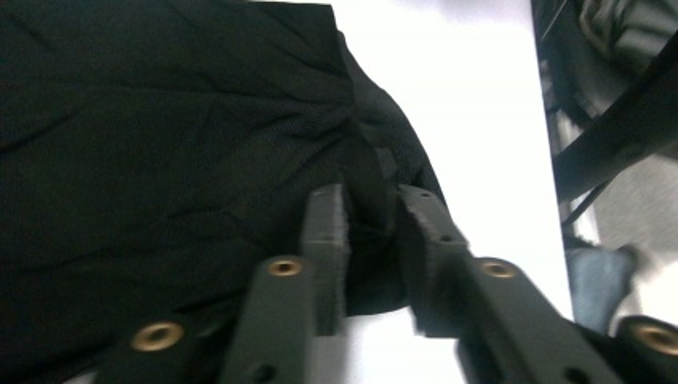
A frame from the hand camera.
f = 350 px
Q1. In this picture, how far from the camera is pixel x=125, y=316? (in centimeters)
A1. Somewhere near 9.4 centimeters.

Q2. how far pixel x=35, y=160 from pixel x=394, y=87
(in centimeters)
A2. About 13.1 centimeters.

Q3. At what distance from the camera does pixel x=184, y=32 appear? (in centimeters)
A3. Around 13.6 centimeters.

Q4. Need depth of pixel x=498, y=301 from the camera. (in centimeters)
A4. 6.0 centimeters.

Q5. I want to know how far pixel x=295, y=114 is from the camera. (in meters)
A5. 0.137 meters or so.

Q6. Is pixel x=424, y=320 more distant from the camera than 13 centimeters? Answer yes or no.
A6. No

